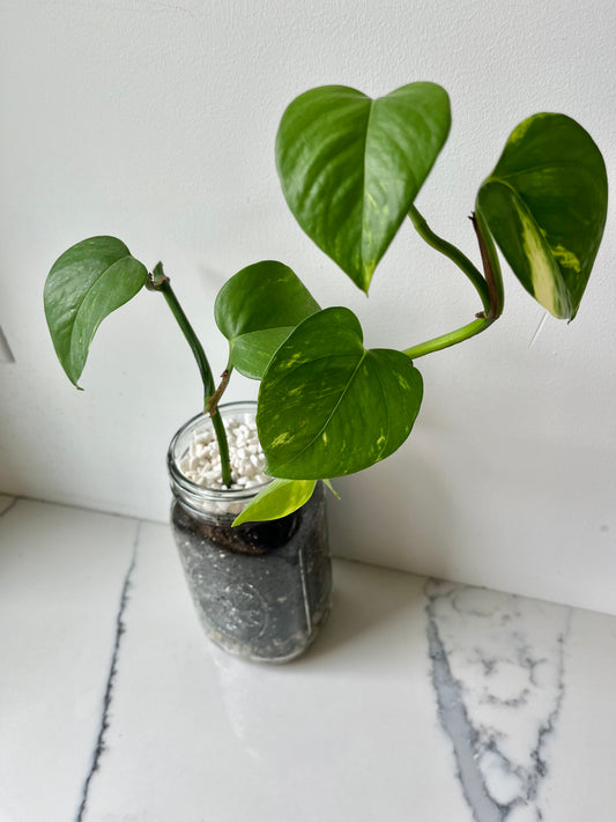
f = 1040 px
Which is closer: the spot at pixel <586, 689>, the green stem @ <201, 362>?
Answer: the green stem @ <201, 362>
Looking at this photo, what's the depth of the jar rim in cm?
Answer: 54.0 cm
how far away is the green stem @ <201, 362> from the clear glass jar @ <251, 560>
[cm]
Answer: 11.7 cm
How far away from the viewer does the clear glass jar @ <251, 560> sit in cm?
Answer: 55.7 cm
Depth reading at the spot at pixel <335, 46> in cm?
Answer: 47.5 cm
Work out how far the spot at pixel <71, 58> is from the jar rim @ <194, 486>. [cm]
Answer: 22.1 cm
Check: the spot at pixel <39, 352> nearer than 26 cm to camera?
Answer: no
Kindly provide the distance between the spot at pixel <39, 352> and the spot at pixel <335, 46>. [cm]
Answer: 27.6 cm
